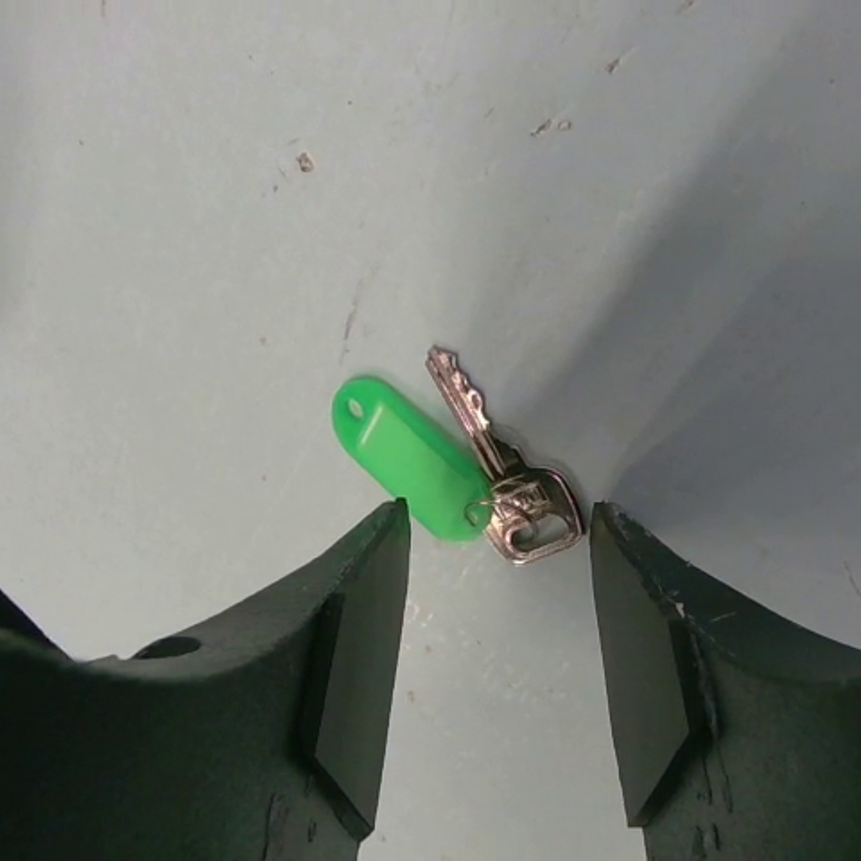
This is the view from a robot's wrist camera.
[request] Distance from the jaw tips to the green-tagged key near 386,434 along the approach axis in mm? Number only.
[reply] 25
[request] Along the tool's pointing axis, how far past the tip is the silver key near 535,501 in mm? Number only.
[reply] 7
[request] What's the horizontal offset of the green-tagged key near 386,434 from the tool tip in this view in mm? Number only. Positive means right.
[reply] -27
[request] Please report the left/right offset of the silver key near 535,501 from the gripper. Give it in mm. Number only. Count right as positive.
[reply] 8
